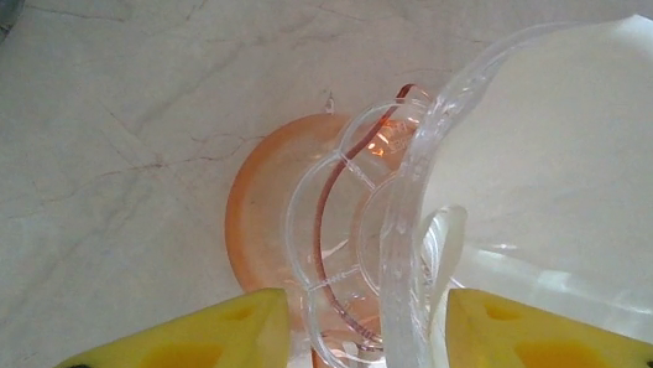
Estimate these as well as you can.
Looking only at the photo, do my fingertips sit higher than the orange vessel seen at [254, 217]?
No.

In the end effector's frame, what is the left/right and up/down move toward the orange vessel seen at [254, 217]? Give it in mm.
Left 53 mm, down 67 mm.

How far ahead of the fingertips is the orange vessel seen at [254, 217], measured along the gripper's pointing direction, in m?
0.122 m.

